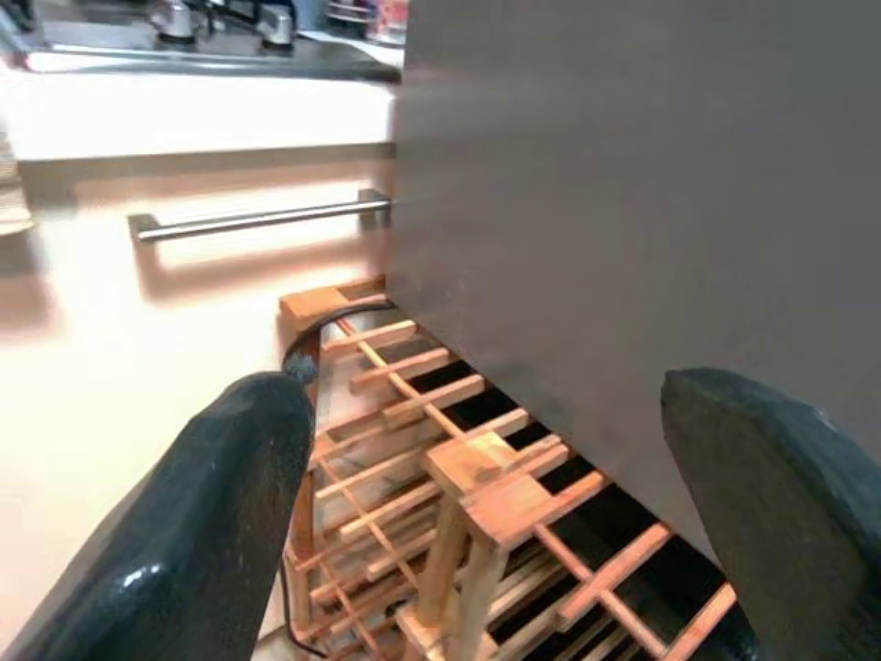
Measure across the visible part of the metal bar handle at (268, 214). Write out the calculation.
Real size ≈ 19.2 cm
Opposite edges: (131, 230), (389, 201)
Size in the image = sqrt((389 - 131)^2 + (230 - 201)^2) = 260 px
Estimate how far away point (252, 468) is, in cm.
7.1
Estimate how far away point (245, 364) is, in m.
0.492
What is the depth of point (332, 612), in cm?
72.7
